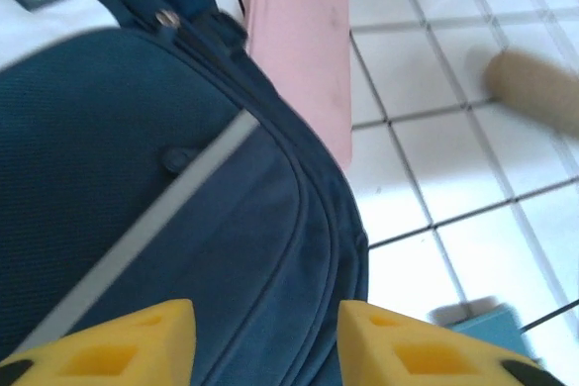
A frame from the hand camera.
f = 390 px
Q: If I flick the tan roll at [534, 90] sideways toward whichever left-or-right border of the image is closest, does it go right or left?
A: Right
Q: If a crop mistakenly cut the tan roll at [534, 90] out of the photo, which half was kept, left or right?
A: Left
